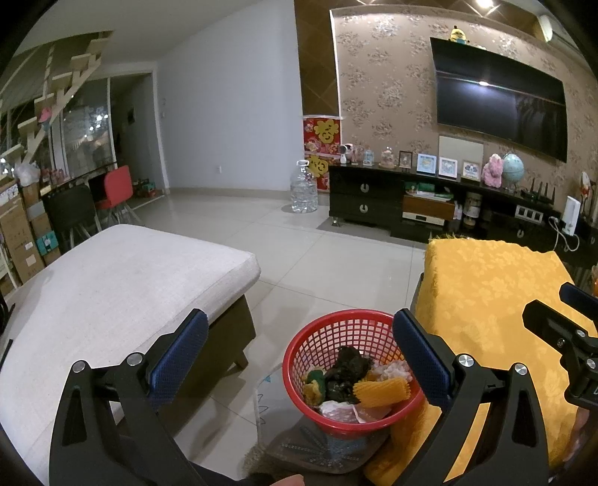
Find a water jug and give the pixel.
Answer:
(304,186)

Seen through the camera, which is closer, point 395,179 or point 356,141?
point 395,179

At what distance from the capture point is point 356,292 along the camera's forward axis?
3.313ft

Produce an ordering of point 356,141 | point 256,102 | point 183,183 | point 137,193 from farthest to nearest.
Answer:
point 137,193 → point 183,183 → point 256,102 → point 356,141

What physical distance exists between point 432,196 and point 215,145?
7.618ft

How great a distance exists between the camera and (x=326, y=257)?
1.294 metres

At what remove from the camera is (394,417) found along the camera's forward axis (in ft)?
0.638

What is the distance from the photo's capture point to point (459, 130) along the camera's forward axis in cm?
124.4

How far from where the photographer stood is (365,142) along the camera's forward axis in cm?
165.9

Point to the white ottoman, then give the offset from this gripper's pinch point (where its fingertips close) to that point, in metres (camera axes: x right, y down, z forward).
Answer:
(111, 276), offset (-0.468, 0.035, 0.303)

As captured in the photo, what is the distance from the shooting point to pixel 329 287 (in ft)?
3.482

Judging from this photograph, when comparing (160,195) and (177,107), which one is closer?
(177,107)

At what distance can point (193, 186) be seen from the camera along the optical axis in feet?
9.430

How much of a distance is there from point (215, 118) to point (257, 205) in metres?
1.208

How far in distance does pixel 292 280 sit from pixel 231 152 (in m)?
1.869

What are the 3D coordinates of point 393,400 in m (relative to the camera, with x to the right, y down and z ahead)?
(0.127, 0.205, 0.244)

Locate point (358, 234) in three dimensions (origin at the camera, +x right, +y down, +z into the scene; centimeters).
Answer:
(39.7, -9.6, 150.6)

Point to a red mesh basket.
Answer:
[299,359]

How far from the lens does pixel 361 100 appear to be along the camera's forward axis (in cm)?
150.0

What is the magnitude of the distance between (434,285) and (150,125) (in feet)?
13.347

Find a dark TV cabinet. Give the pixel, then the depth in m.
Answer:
[391,187], 1.338 m
